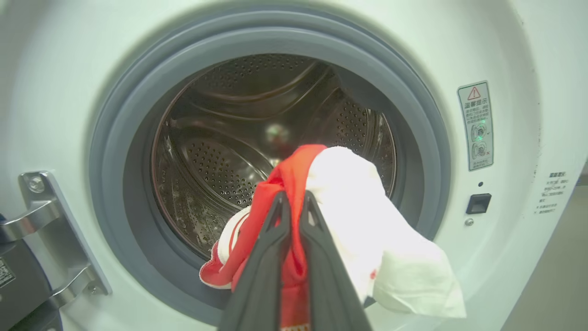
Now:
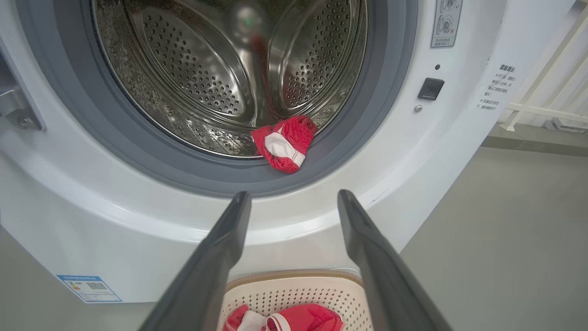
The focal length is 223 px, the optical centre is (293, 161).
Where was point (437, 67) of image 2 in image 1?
[480, 184]
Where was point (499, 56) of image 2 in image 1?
[545, 167]
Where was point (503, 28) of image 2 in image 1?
[540, 145]
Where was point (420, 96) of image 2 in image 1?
[468, 212]
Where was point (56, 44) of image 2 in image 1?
[126, 227]
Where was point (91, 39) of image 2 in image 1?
[152, 204]
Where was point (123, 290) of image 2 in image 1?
out of view
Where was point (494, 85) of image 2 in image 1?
[547, 191]
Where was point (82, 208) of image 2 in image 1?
out of view
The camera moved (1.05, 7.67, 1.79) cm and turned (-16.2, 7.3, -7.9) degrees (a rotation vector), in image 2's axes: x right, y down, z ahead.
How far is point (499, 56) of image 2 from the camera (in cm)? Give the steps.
Same point in image 1: (545, 167)
Lens distortion: too large to triangulate
Estimated depth ~ 19.9 cm
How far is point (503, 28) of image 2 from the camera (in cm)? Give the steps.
Same point in image 1: (540, 145)
Lens distortion: too large to triangulate
Estimated depth ~ 18.4 cm
